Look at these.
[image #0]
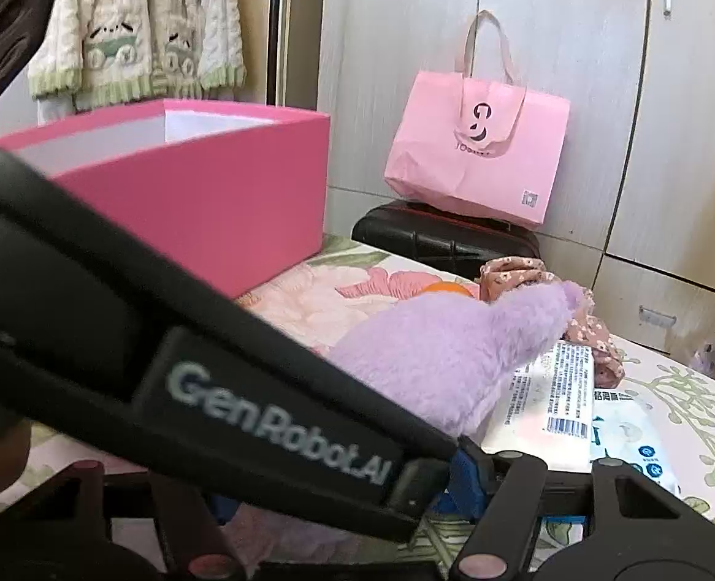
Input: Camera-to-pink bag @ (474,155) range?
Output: 80.6 centimeters.
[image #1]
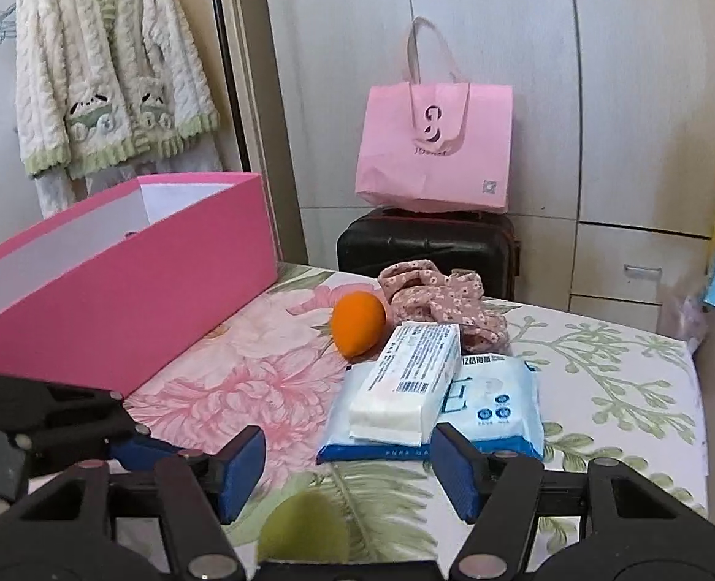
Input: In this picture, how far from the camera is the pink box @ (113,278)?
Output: 28.2 centimeters.
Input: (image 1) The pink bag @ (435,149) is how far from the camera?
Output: 87.2 centimeters.
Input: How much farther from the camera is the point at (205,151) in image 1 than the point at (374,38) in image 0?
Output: 37.7 centimeters.
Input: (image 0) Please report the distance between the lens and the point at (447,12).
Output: 81.7 centimeters.
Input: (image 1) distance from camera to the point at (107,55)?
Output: 91.9 centimeters.
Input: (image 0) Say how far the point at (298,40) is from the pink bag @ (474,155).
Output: 65.9 centimeters.
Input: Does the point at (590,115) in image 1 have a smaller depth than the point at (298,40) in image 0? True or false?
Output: True.
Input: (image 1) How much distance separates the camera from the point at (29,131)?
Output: 82.5 centimeters.
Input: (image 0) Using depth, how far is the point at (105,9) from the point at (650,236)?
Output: 128.2 centimeters.
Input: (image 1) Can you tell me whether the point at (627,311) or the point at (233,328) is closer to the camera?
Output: The point at (233,328).
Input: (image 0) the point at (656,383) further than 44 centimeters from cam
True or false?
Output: False.
